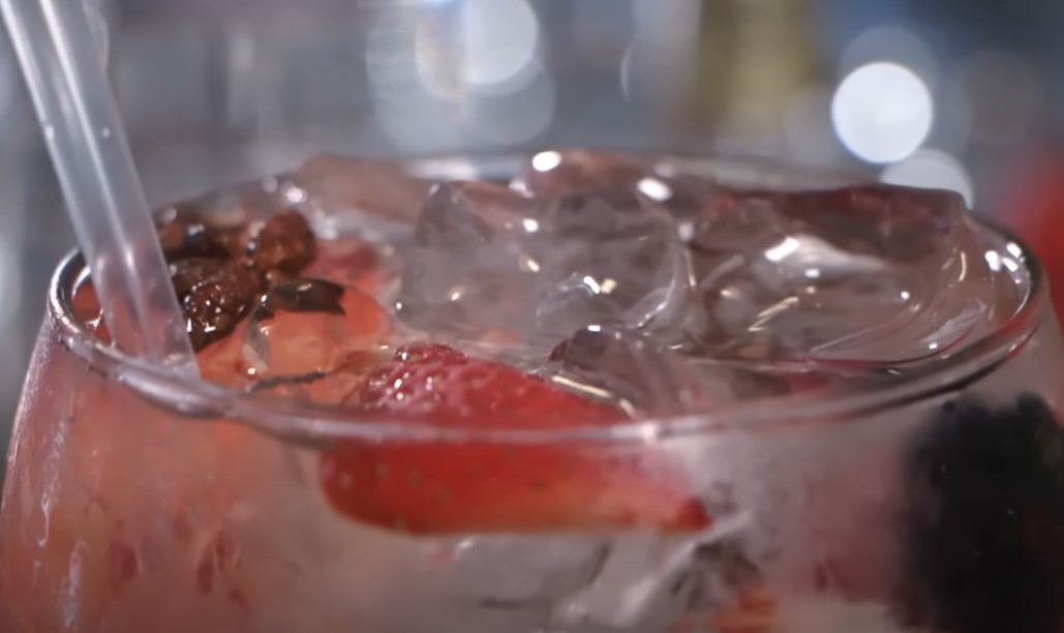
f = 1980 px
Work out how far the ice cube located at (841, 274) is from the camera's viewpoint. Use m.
~0.203 meters
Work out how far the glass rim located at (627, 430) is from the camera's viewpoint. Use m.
~0.147 meters
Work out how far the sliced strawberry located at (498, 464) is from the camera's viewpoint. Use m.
~0.147 meters
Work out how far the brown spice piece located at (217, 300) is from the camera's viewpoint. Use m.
~0.184 meters
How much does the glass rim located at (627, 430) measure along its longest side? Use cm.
~7.5 centimeters
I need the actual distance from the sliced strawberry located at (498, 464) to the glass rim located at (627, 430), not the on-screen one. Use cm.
~1.0 centimeters
